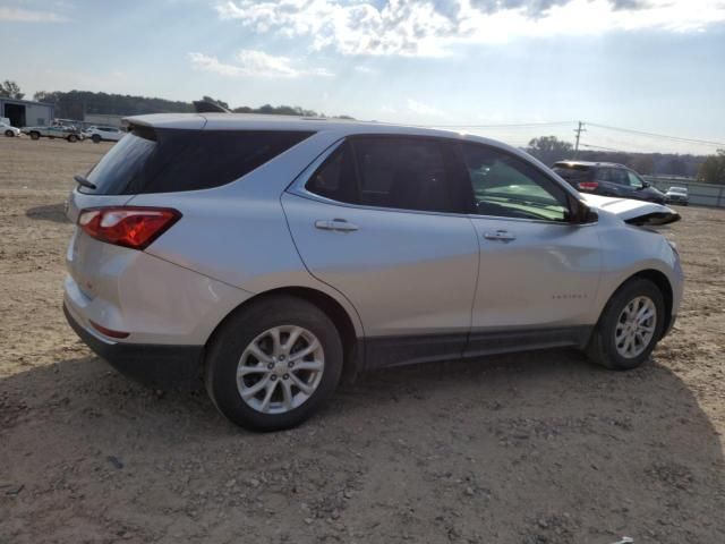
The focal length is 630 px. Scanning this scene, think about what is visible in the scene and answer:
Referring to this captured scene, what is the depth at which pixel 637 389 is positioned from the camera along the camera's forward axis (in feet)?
15.2

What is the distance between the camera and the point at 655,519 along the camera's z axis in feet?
9.97

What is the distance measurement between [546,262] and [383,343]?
4.41ft

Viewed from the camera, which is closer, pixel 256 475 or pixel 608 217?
pixel 256 475

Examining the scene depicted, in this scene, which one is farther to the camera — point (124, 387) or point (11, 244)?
point (11, 244)

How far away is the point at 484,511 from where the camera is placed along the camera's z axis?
3006 millimetres

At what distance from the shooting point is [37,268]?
22.3 feet

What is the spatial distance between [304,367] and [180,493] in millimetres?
944

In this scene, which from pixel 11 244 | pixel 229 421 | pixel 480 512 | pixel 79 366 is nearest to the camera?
pixel 480 512

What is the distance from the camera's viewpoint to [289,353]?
3.52m

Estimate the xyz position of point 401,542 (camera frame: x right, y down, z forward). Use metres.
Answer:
(0.17, 1.17, 2.74)

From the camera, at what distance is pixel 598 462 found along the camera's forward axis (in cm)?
352

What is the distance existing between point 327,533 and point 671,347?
4.11m

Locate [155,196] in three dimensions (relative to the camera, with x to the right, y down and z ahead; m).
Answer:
(-1.05, -0.38, 3.20)

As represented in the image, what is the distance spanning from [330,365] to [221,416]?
2.38ft

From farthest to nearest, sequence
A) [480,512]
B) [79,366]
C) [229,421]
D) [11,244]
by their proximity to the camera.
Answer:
[11,244] → [79,366] → [229,421] → [480,512]

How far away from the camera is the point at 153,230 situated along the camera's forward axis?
3.12 meters

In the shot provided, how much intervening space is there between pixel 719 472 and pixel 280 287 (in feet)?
8.63

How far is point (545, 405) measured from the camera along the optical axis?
426 cm

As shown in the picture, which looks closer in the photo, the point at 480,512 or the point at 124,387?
the point at 480,512

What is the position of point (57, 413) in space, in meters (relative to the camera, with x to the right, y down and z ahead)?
(-1.76, 0.81, 3.65)

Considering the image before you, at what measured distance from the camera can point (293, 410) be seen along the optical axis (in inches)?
142

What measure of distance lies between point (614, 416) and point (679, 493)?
35.1 inches
